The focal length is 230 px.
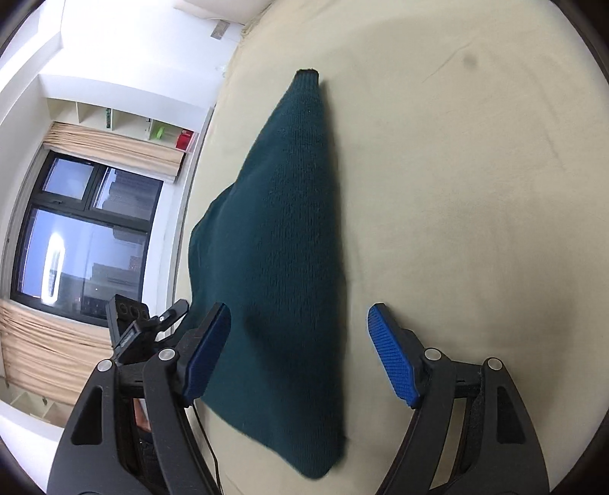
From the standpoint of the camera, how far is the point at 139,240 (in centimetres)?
195.8

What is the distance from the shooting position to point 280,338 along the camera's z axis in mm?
134

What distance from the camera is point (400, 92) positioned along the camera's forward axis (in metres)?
0.128

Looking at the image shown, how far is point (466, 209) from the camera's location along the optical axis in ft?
0.295

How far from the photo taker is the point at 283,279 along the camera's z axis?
0.140 metres

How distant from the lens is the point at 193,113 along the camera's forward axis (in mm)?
1524

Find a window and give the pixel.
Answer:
(84, 236)

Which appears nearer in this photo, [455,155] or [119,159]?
[455,155]

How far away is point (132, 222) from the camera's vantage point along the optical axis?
6.358ft

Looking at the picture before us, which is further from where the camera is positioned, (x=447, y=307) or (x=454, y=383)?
(x=447, y=307)

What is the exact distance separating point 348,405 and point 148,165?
2.479 metres

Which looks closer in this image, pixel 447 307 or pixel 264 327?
pixel 447 307

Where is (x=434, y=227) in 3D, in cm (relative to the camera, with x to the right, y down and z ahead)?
(6.7, -0.9, 10.3)

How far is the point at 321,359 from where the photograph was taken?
0.127 metres

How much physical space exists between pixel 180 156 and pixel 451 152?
95.97 inches

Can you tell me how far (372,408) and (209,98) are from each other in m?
2.025

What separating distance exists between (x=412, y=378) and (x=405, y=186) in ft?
0.323

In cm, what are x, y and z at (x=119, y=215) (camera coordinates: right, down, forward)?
(-180.6, -30.7, 186.2)
